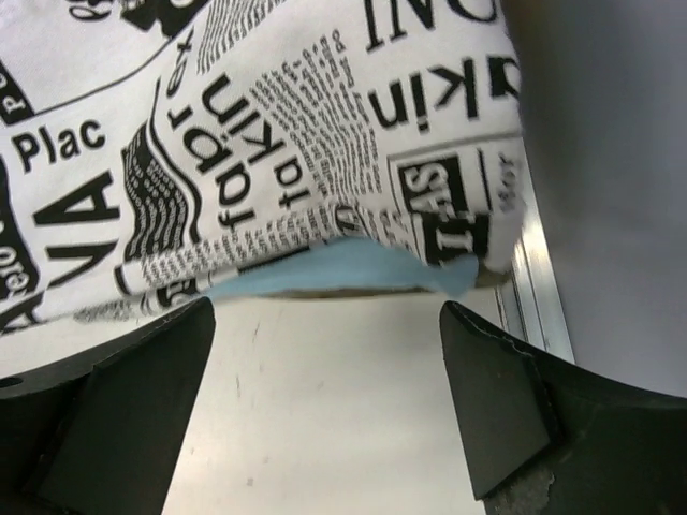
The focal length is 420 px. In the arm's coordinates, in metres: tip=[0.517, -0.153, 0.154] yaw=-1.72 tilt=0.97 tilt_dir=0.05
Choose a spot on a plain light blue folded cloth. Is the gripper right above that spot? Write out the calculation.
Plain light blue folded cloth: pixel (344, 268)
Spot straight below the gripper: (391, 300)
Error right in the image: about -0.002 m
Error up in the image: about 0.016 m
Image right, in the arm's axes = (cos(yaw), sin(yaw)) = (cos(-1.72), sin(-1.72)) = (-0.149, -0.989)
Image up, in the arm's axes = (-sin(yaw), cos(yaw)) = (0.989, -0.149)
Move = error right * image right + error up * image up = -0.002 * (-0.149, -0.989) + 0.016 * (0.989, -0.149) = (0.016, 0.000) m
Goal = tip + move = (0.517, -0.153) + (0.016, 0.000) = (0.533, -0.153) m
Distance to move = sqrt(0.016^2 + 0.000^2) = 0.016 m
Lined up (within 0.02 m)? 0.016 < 0.02, so yes
